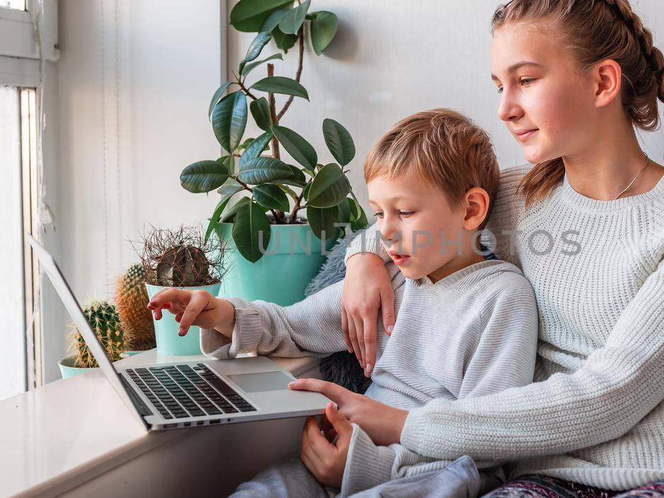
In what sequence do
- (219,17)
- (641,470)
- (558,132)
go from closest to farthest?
(641,470) < (558,132) < (219,17)

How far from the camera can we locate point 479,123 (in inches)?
64.0

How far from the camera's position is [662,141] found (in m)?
1.46

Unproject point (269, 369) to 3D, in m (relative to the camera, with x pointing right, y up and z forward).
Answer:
(-0.09, -0.18, 1.25)

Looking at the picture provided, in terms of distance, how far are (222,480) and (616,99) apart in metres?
0.76

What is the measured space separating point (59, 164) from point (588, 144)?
4.52 feet

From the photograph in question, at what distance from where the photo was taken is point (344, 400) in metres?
1.10

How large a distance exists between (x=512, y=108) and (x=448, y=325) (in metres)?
0.32

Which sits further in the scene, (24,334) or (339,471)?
(24,334)

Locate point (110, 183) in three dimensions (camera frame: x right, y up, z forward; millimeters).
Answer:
(-522, 156, 2006)

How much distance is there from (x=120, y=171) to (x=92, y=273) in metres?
0.27

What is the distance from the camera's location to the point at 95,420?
40.6 inches

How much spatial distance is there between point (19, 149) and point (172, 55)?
16.8 inches

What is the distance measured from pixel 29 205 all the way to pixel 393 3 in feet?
3.22

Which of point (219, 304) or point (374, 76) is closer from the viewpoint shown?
point (219, 304)

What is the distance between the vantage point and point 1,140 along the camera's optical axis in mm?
1935

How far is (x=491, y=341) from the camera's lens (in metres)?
1.12

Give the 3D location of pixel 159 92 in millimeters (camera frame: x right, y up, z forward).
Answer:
(-394, 360, 1931)

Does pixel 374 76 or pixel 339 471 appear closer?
pixel 339 471

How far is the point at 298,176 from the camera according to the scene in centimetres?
155

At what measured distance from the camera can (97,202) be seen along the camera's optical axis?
203 centimetres

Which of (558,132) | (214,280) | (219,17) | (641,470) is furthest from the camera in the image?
(219,17)

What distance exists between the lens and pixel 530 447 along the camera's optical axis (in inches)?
38.0
